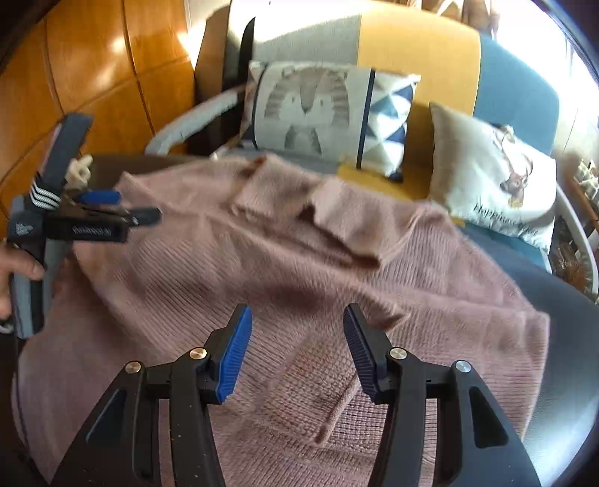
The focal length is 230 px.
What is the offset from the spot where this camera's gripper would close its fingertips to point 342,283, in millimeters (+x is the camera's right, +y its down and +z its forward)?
(28, -16, 8)

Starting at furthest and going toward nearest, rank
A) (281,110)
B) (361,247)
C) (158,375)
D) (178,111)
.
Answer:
1. (178,111)
2. (281,110)
3. (361,247)
4. (158,375)

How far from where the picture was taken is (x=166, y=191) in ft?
0.804

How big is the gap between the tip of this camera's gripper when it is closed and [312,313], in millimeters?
11

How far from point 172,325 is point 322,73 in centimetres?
66.3

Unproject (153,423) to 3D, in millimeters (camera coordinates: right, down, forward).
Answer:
(-47, 58, 49)

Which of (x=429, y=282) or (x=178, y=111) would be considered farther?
(x=178, y=111)

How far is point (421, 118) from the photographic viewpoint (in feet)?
1.673

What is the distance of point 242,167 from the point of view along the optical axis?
0.842 ft

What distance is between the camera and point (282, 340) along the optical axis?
128mm

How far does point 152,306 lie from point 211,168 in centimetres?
18.8

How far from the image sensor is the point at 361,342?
0.272 feet

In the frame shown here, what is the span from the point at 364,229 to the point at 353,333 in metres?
0.107

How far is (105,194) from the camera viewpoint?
21.6cm

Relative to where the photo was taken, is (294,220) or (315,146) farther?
(315,146)

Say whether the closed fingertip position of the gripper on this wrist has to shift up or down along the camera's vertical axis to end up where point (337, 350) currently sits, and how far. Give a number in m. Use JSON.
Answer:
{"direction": "down", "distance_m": 0.022}

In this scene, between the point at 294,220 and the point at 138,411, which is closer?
the point at 138,411

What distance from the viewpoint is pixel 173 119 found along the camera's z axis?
0.964 m

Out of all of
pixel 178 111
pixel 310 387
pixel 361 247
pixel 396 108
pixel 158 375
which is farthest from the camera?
pixel 178 111

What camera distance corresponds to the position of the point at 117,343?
0.133 m

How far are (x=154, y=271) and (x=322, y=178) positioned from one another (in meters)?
0.167

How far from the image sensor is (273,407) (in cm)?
10.3

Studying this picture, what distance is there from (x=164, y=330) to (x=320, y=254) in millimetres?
128

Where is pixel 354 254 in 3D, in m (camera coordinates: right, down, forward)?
(0.045, 0.003, 0.172)

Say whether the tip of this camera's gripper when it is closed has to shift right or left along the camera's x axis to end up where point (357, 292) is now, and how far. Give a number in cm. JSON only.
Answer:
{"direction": "right", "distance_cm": 3.6}

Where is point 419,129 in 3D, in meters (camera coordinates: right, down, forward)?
(0.358, -0.350, 0.531)

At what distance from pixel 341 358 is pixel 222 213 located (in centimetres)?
16.7
